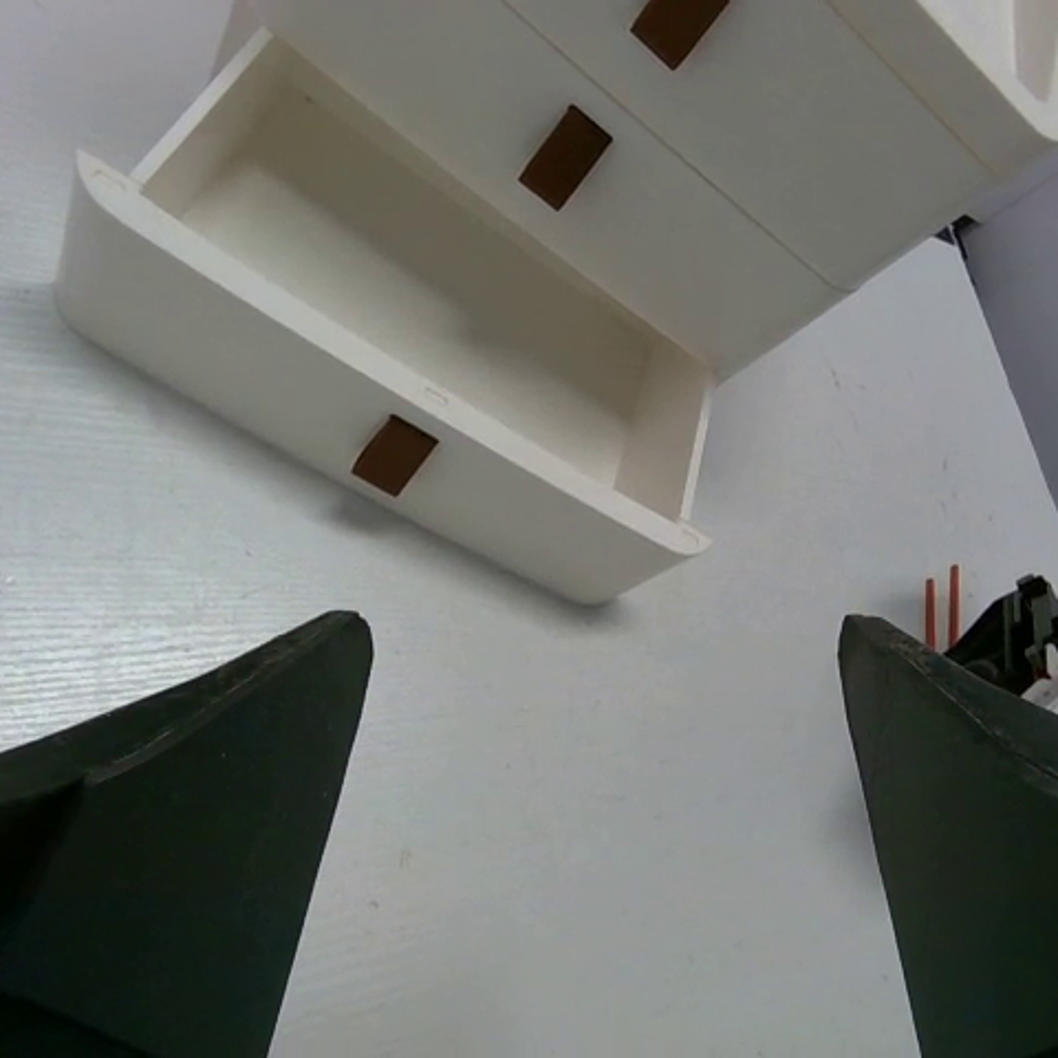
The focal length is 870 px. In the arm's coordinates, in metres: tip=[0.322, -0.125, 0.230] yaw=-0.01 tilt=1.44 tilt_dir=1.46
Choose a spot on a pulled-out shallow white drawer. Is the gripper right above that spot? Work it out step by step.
Pulled-out shallow white drawer: pixel (287, 265)
Where the gripper would land: (246, 828)
Gap right in the image ≈ -0.038 m, after correcting for the viewing angle (in raw pixels, the point is right of the landing spot)
Gap up in the image ≈ 0.234 m
Image right, in the arm's axes = (cos(yaw), sin(yaw)) = (cos(-0.01), sin(-0.01)) = (1.000, -0.010)
Image up, in the arm's axes = (-sin(yaw), cos(yaw)) = (0.010, 1.000)
Move = gap right × image right + gap up × image up = -0.038 × (1.000, -0.010) + 0.234 × (0.010, 1.000) = (-0.036, 0.234) m
Target = tip + move = (0.322, -0.125) + (-0.036, 0.234) = (0.286, 0.109) m
Distance to move = √((-0.036)² + 0.234²) = 0.237 m
Lined up (within 0.02 m)? 0.237 ≥ 0.02, so no
